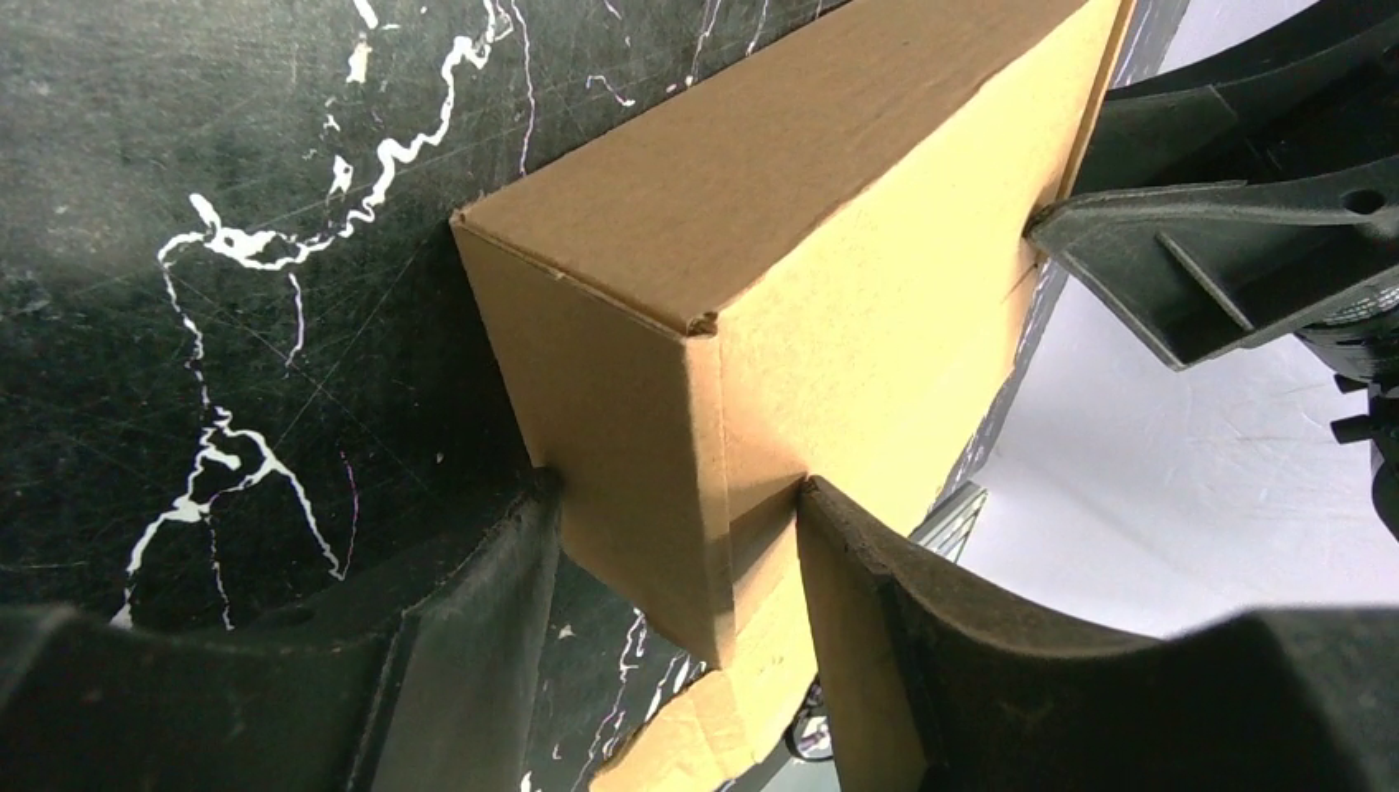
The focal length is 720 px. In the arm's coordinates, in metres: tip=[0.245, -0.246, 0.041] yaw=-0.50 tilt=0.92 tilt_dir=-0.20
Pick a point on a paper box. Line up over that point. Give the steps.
Paper box: at (749, 273)
Going straight down, the gripper lands at: (675, 487)
Gap right in the picture ≈ -0.012 m (as if seen from straight overhead; perspective puts the point's pixel right of the landing spot)
Gap up in the picture ≈ 0.061 m
Picture right, in the arm's axes = (cos(yaw), sin(yaw)) = (cos(-0.50), sin(-0.50)) = (0.878, -0.479)
Picture up, in the arm's axes = (-sin(yaw), cos(yaw)) = (0.479, 0.878)
Move = gap right × picture right + gap up × picture up = -0.012 × (0.878, -0.479) + 0.061 × (0.479, 0.878) = (0.019, 0.059) m
Goal = tip + move = (0.245, -0.246) + (0.019, 0.059) = (0.264, -0.187) m
Length of the move = √(0.019² + 0.059²) = 0.062 m
Lined up before moving (within 0.02 m)? 0.062 ≥ 0.02, so no
